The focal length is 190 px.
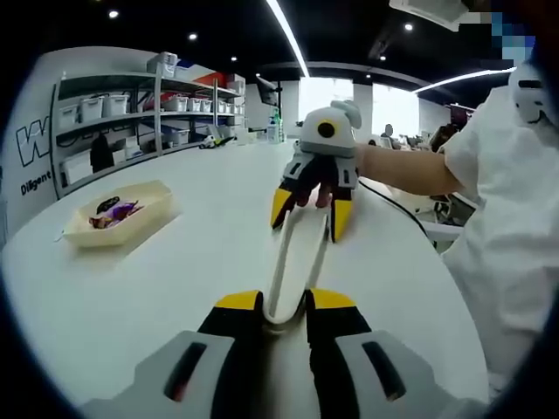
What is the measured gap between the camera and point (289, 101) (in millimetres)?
4860

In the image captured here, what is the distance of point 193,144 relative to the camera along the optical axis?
2.641m

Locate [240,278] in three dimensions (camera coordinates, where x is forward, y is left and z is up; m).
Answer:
(0.139, 0.034, -0.057)

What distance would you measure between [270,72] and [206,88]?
259.6 cm

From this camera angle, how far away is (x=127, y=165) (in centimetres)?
151.9

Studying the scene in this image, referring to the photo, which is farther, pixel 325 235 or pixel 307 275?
pixel 325 235

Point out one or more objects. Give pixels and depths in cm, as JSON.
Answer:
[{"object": "white tabletop", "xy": [175, 262], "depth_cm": 15.0}]

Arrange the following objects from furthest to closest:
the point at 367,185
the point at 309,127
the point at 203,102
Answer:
1. the point at 203,102
2. the point at 367,185
3. the point at 309,127

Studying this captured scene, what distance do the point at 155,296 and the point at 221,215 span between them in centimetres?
14.6

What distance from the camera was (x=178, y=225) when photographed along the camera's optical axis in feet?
0.694

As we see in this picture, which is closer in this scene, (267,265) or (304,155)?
(267,265)

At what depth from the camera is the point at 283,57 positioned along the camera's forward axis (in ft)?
11.136

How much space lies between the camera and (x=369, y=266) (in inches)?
5.88

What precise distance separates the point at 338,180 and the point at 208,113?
343.7 centimetres

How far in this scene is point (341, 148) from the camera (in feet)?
0.658

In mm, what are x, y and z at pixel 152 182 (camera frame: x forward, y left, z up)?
(291, 255, 52)

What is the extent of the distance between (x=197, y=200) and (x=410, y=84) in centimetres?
616.3

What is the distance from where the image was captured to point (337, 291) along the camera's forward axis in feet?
0.416
